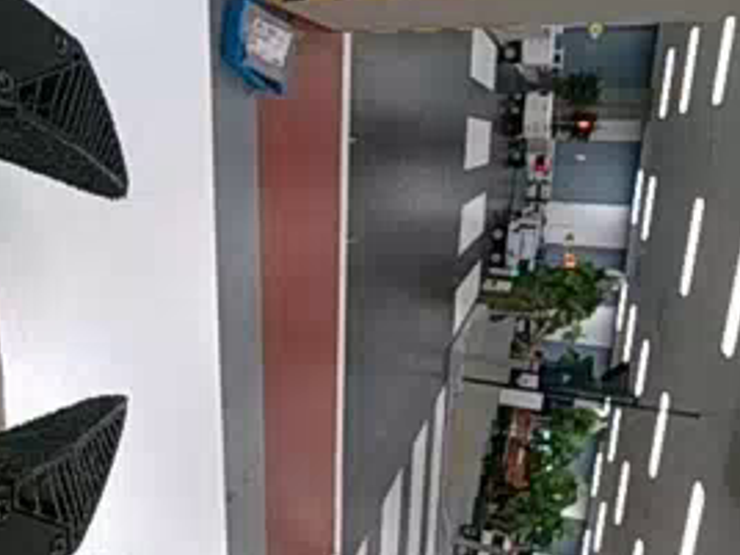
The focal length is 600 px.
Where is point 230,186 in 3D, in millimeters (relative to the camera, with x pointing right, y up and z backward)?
(-470, 305, -1998)

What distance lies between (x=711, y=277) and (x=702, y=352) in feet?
2.785

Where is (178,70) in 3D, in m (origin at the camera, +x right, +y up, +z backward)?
(-0.119, 0.128, -0.368)

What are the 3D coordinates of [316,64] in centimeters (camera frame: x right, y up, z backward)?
(-23.8, 92.3, -261.5)

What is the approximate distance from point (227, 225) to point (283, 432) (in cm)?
109.5

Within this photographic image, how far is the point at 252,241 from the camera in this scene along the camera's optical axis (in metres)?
2.200

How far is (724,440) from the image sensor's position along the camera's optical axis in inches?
221.76

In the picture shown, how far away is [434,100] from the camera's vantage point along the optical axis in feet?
15.838

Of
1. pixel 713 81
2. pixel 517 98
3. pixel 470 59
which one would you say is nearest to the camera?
pixel 470 59

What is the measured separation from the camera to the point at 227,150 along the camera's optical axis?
77.01 inches

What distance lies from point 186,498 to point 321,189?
2.471 metres

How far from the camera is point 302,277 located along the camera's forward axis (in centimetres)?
268.5

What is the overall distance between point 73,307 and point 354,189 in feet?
9.840

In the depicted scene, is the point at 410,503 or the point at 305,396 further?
the point at 410,503

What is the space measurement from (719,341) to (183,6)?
700.5cm

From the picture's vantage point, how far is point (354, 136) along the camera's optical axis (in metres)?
3.175

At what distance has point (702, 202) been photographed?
7697 millimetres

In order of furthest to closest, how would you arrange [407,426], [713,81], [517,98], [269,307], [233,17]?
[517,98] → [713,81] → [407,426] → [269,307] → [233,17]

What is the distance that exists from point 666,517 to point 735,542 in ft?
8.458

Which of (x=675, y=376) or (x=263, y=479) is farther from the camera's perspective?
(x=675, y=376)

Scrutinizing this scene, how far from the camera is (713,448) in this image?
5973 millimetres

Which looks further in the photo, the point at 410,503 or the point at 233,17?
the point at 410,503

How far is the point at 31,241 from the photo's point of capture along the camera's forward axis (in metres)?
0.278
